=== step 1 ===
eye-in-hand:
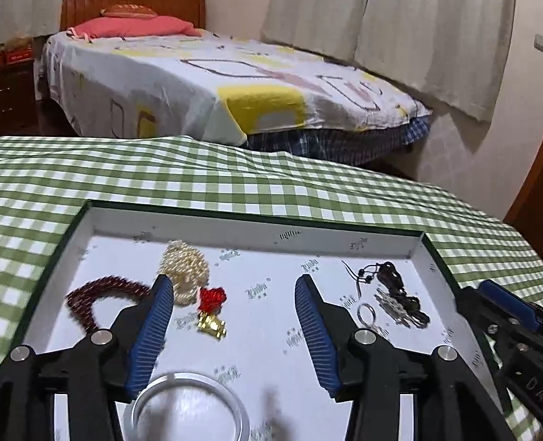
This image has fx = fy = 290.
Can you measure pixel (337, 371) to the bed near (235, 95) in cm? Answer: Somewhere around 46.3 centimetres.
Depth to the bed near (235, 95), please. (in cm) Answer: The bed near (235, 95) sits about 45.2 centimetres away.
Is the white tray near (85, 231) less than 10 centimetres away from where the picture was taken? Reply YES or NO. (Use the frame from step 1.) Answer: NO
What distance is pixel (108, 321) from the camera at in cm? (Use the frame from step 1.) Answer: Roughly 16.5 centimetres from the viewpoint.
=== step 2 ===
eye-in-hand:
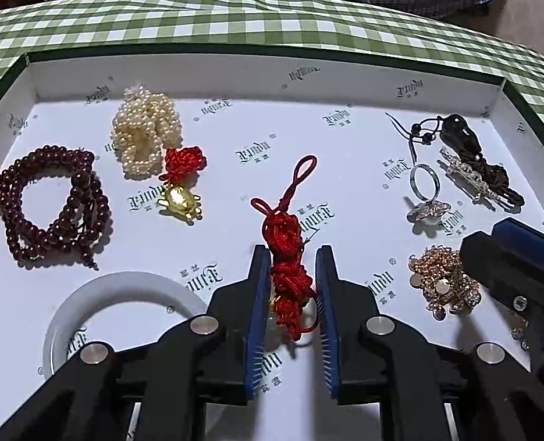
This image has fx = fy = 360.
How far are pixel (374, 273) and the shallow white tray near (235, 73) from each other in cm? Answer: roughly 13.4 centimetres
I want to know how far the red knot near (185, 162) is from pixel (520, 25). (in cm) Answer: My estimate is 170.3 centimetres.
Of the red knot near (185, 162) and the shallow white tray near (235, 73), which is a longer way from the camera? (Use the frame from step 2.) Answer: The more distant is the shallow white tray.
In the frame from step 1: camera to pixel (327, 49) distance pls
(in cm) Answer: It's about 158.5 centimetres away.
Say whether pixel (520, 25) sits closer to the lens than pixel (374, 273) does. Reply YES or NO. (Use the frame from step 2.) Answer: NO
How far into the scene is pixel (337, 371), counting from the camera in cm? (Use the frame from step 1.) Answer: About 7.1 centimetres.
